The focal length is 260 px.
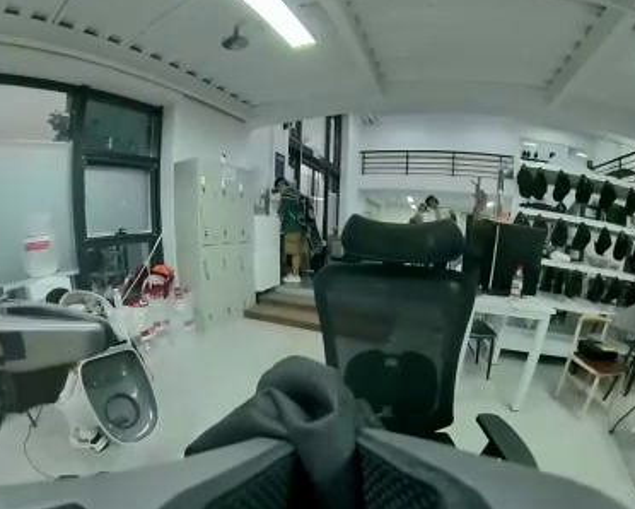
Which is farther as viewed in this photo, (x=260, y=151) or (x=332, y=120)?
(x=332, y=120)

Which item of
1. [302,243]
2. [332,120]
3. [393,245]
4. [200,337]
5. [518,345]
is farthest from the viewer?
[332,120]

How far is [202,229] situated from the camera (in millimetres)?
2555

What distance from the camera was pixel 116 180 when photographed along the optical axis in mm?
2312

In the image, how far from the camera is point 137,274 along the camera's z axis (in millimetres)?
2471

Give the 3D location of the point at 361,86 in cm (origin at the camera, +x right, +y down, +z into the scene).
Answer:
(49.1, -202.1, 287.4)

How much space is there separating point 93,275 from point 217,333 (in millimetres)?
1404

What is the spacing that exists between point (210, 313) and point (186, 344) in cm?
47.0

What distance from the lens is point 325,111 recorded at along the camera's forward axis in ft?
10.302

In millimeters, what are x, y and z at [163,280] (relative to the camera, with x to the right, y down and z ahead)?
(-1685, 240, 2584)

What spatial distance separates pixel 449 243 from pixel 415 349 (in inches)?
13.55

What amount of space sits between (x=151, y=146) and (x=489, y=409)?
401.6 cm

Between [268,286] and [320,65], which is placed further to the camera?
[268,286]

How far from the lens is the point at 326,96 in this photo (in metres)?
3.075

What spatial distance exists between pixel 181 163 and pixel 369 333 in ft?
8.773

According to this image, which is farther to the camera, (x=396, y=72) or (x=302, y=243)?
(x=302, y=243)

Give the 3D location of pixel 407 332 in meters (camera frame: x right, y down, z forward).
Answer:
(0.284, 0.239, 0.755)

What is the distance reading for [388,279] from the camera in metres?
0.791

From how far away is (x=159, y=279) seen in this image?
2.564 meters

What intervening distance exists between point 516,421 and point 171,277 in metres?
3.393

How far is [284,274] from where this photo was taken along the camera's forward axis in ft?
12.906

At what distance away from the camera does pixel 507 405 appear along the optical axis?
1332 mm

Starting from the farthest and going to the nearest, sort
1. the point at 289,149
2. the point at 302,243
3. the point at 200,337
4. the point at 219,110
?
the point at 289,149, the point at 302,243, the point at 219,110, the point at 200,337
